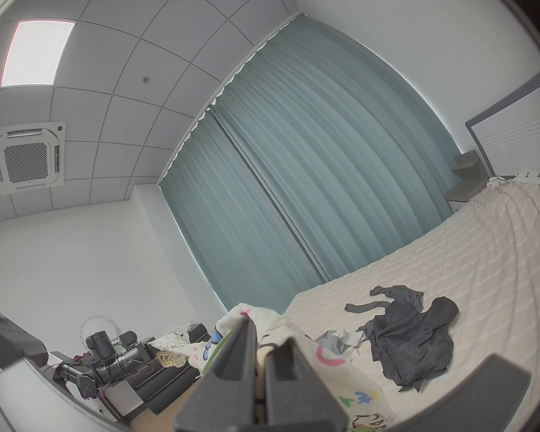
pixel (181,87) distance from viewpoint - 1485 mm
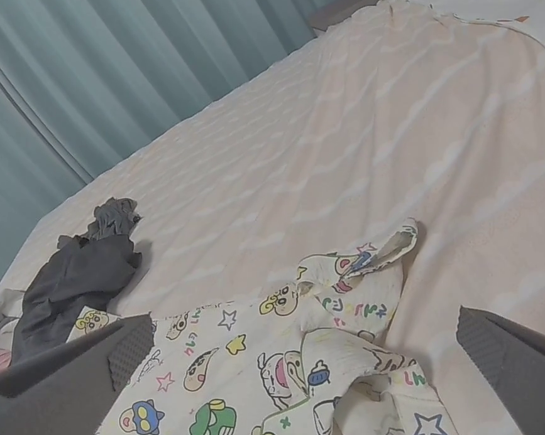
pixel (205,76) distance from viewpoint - 1386 mm
